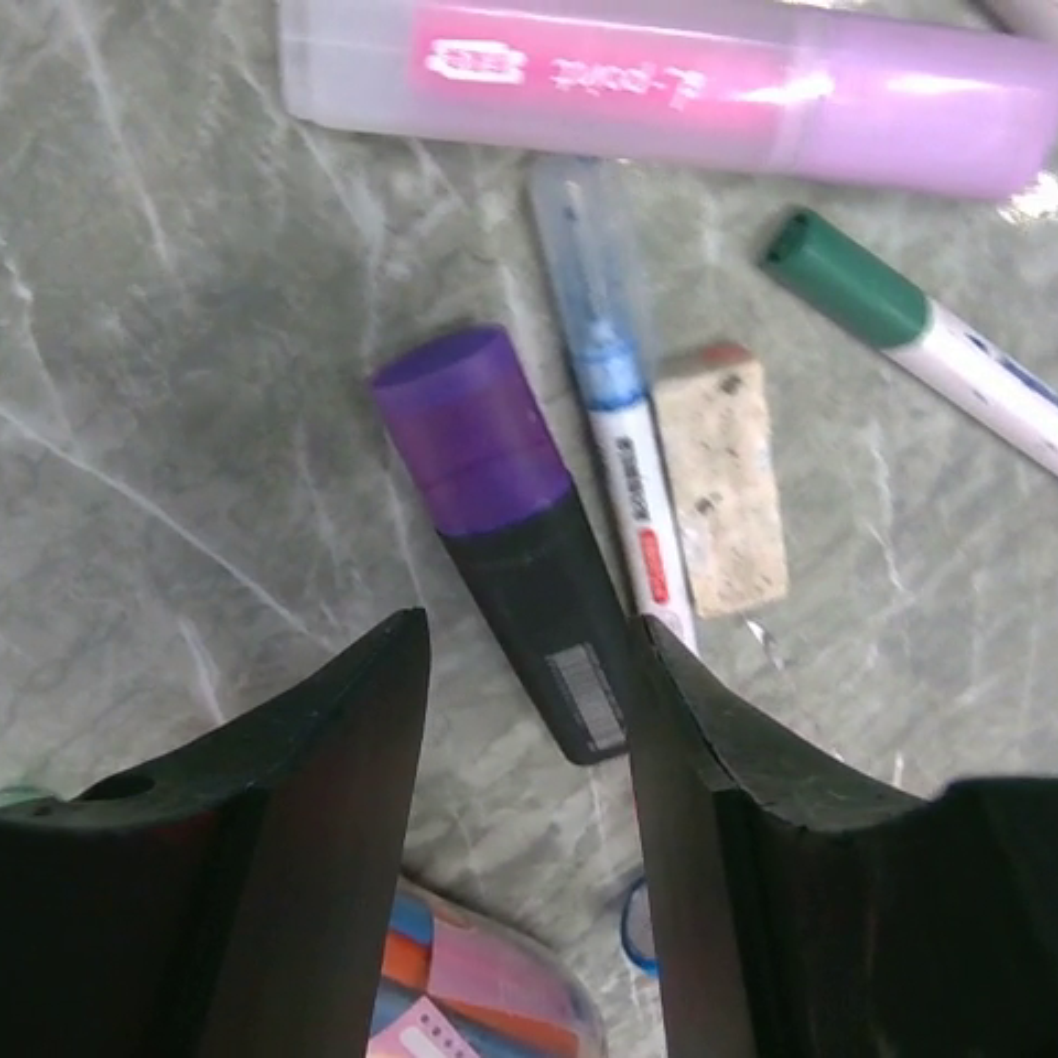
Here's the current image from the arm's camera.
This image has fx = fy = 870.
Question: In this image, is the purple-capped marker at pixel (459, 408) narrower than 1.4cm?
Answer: no

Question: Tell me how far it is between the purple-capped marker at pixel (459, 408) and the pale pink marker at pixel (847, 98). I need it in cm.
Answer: 7.6

